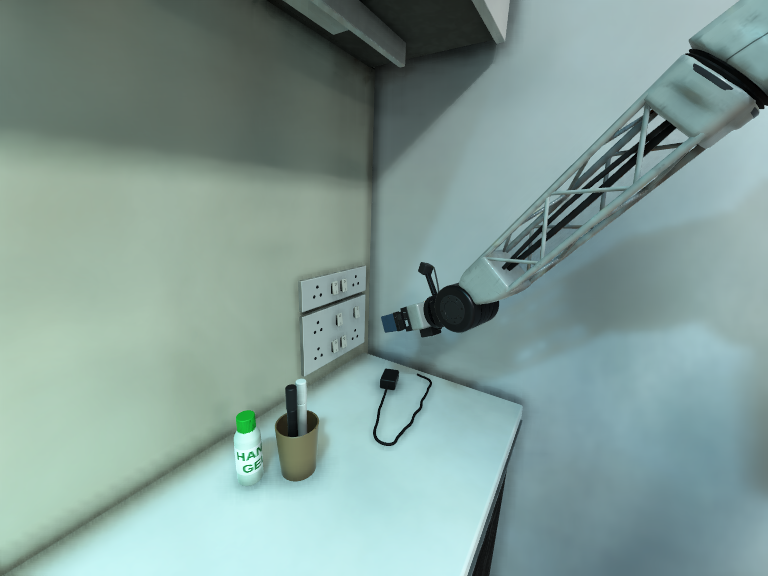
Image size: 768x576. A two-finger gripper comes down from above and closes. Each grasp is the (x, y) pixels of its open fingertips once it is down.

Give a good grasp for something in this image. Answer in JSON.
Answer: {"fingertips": [[271, 451], [321, 447]]}

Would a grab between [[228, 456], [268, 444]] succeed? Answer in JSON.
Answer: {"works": false, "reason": "misses"}

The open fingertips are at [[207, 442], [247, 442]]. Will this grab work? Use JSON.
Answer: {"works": false, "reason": "slips"}

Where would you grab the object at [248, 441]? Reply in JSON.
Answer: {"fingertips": [[228, 438], [265, 429]]}

